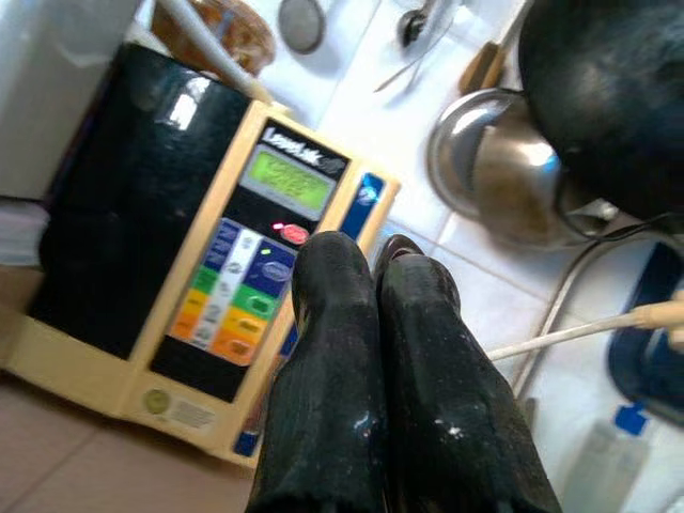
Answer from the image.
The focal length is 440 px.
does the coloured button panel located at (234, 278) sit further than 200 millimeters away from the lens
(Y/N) Y.
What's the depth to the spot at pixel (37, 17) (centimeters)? 24.6 centimeters.
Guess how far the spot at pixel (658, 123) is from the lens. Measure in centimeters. 37.3 centimeters.
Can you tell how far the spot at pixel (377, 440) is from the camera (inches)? 2.2 inches.
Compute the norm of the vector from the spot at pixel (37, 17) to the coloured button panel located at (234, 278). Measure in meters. 0.202 meters.
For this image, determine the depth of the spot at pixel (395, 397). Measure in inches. 2.5 inches.
